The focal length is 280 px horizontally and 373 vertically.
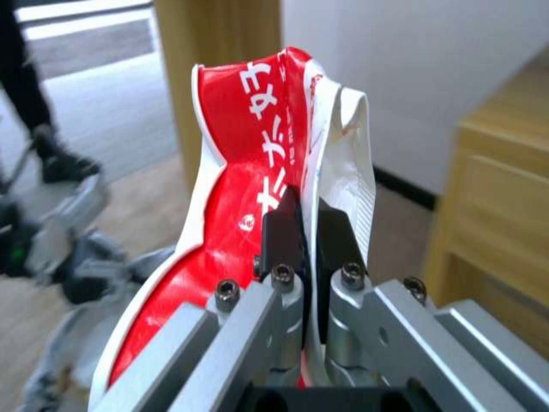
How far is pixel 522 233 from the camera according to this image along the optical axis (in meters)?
0.218

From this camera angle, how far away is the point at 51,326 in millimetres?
801

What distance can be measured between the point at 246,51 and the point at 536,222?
2.631 ft

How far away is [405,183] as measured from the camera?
40.23 inches

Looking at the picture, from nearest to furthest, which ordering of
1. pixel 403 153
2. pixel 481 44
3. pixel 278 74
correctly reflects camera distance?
pixel 278 74
pixel 481 44
pixel 403 153

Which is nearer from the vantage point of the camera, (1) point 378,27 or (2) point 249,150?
(2) point 249,150

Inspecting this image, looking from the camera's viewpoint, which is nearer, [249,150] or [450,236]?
[249,150]

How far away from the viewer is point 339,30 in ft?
3.410

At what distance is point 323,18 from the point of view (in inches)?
42.52

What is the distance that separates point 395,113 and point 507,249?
82.1 centimetres

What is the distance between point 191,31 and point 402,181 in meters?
0.800

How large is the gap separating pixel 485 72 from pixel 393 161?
350mm

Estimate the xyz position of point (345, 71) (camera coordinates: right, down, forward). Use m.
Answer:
(0.264, -0.392, 1.080)

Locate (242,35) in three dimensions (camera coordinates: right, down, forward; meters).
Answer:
(-0.104, -0.384, 0.832)

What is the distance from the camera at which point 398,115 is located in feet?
3.163

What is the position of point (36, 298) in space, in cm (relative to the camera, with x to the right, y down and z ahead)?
(-76.0, 21.8, 87.2)

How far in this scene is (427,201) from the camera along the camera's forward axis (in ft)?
3.194

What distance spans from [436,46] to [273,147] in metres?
0.859

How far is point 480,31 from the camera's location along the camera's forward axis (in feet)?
2.378

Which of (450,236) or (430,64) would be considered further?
(430,64)

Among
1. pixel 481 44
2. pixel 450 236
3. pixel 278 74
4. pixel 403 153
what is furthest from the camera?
pixel 403 153

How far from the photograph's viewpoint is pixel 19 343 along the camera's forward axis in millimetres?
772

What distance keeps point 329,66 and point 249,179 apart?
3.506 ft
